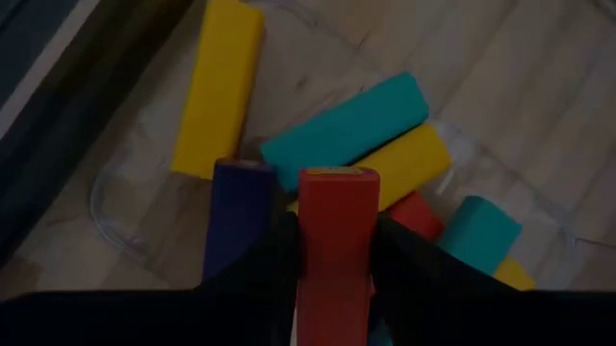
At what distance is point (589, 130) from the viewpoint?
165 millimetres

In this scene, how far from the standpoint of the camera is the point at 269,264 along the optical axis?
6.8 centimetres

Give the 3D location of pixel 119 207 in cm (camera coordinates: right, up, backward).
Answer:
(-8.9, -1.5, -14.5)

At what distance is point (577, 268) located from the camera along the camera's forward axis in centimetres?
16.8

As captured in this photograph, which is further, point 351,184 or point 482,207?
point 482,207

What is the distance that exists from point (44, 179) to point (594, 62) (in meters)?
0.275

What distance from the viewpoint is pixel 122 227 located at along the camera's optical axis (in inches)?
5.72

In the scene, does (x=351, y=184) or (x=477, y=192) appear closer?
(x=351, y=184)

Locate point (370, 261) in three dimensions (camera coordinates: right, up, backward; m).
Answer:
(0.018, -0.026, -0.093)

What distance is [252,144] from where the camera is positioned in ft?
0.489

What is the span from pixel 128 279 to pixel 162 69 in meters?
0.100

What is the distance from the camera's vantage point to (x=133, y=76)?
0.458 feet

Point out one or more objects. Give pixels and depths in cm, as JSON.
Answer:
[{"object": "long red block", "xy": [336, 239], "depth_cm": 9.0}]

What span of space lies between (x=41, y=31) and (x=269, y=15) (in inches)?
3.64

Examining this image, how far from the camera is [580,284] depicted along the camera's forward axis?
0.553 feet

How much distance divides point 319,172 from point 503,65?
0.131m

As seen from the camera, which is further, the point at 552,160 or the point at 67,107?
the point at 552,160

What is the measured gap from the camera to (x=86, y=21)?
0.400ft
